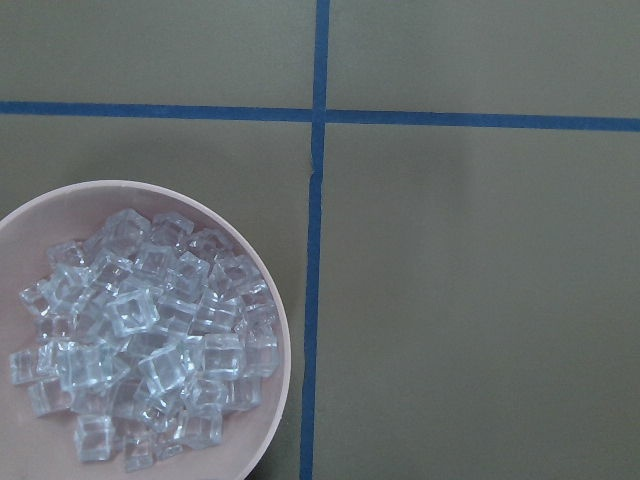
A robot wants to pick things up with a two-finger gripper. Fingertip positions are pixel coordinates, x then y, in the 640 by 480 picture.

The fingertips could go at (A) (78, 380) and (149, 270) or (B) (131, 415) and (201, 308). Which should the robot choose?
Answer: B

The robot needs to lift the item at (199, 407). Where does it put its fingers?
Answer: [[140, 409], [194, 317]]

